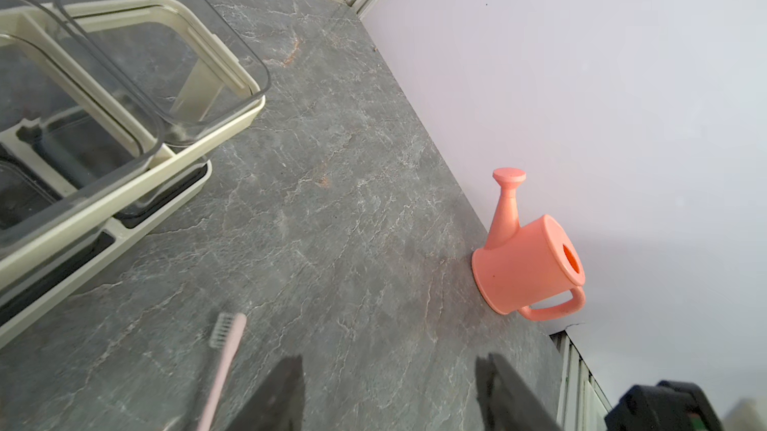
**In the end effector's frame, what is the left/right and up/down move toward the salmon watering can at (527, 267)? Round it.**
right by 7 in / down by 8 in

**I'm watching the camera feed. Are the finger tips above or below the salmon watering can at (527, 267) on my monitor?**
below

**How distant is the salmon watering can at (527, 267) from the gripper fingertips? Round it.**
approximately 16 in

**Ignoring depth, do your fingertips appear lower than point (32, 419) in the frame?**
no

